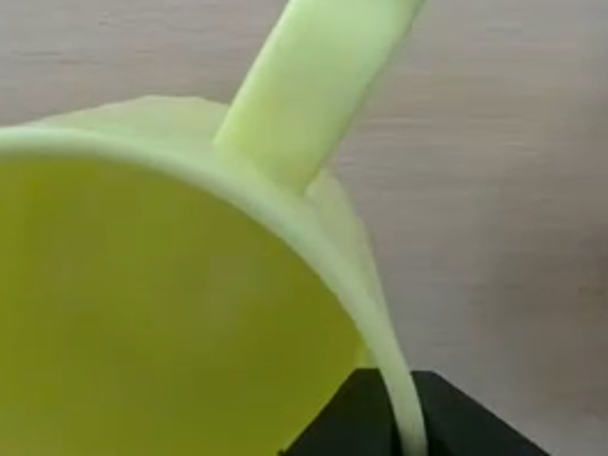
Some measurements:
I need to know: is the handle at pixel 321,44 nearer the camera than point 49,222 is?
yes
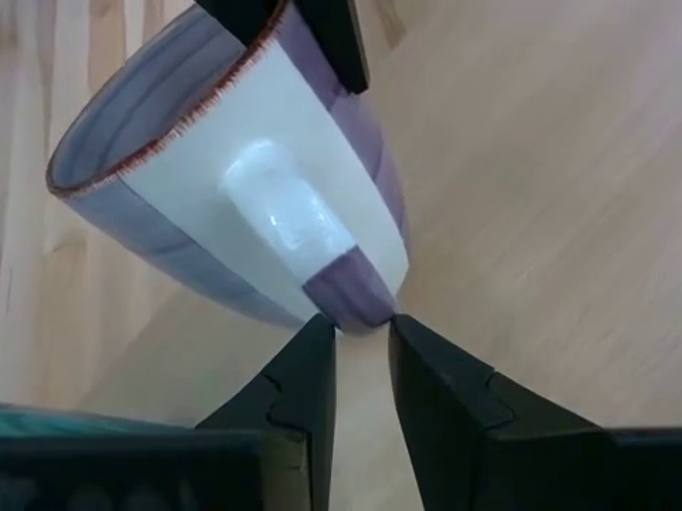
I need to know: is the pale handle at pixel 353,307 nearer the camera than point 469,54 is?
yes
